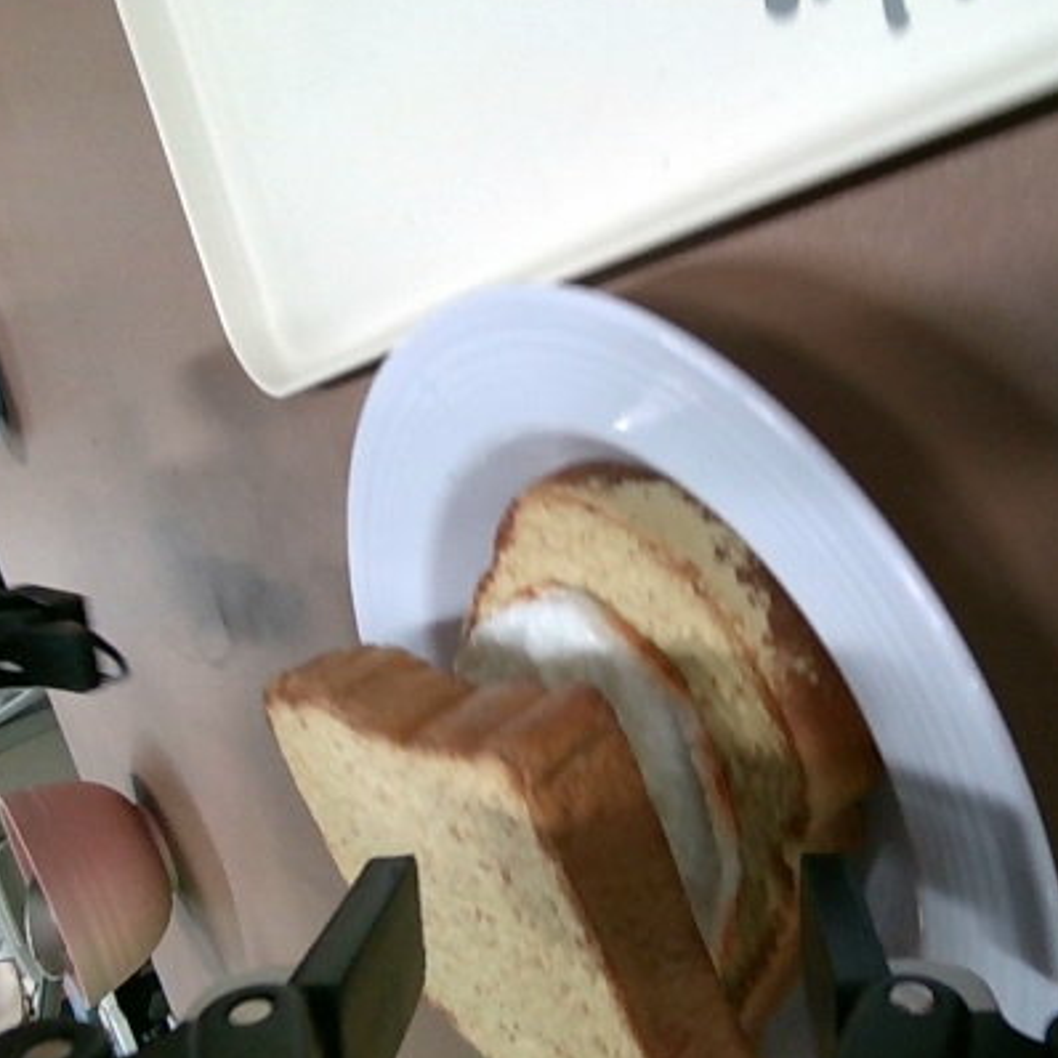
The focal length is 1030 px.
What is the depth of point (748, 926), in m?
0.202
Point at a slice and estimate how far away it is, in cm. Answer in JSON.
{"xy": [567, 950], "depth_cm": 17.5}
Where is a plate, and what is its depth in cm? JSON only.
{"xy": [519, 384], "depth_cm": 21.2}
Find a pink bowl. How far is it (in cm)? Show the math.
Pixel: (89, 849)
Endpoints: (57, 785), (144, 961)
Size in pixels = √((144 - 57)² + (961 - 785)²) = 196 px
Physical size ≈ 17.3 cm
Depth = focal length · physical size / size in pixels = 1030 · 17.3 / 196 = 90.9 cm
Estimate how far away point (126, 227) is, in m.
0.461
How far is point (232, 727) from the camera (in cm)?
60.0
